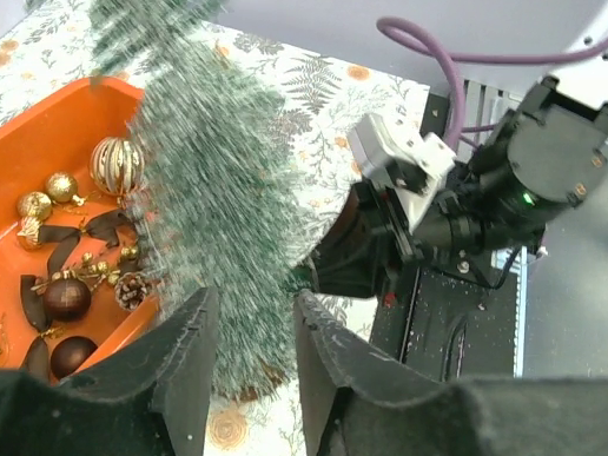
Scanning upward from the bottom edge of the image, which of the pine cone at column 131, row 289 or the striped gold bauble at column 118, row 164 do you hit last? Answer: the striped gold bauble
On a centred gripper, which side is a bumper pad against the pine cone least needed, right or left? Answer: right
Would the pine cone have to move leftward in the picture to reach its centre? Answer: no
